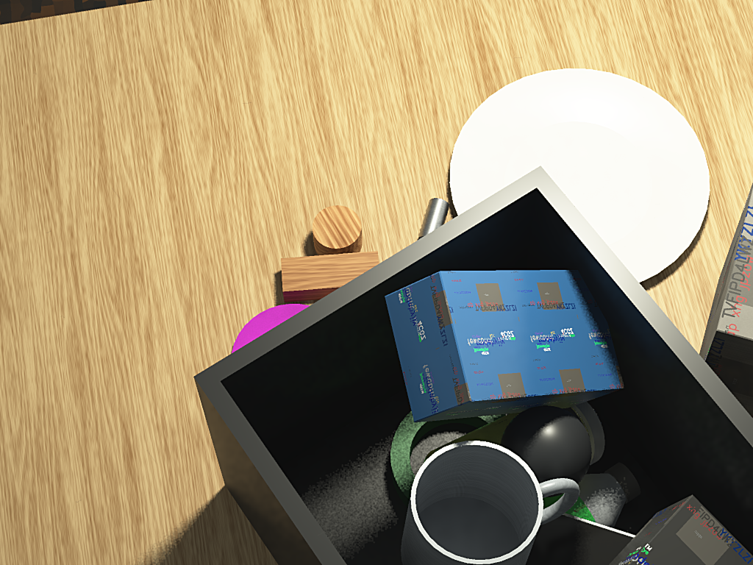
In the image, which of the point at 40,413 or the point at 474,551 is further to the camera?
the point at 40,413

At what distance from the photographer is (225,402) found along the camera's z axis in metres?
1.183

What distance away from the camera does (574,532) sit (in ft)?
4.230

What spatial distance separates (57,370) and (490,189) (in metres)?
0.404

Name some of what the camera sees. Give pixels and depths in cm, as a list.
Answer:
- ball (549, 443): 121.5 cm
- box (501, 343): 118.8 cm

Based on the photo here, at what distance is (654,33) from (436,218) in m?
0.289

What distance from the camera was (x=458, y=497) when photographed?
4.089ft

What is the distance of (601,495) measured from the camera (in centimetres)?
132.1

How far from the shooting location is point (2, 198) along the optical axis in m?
1.514

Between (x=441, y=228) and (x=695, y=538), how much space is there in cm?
28.3

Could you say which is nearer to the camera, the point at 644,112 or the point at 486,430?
the point at 486,430

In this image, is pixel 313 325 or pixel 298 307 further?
pixel 298 307

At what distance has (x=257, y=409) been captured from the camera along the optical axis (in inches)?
49.94

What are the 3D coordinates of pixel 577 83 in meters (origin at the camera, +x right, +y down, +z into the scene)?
(0.181, -0.179, 1.539)

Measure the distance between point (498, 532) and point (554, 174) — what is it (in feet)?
1.295

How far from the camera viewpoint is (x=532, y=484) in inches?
45.81

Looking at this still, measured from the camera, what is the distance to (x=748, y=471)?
3.903 feet

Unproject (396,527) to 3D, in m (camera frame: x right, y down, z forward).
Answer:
(0.016, 0.196, 1.366)
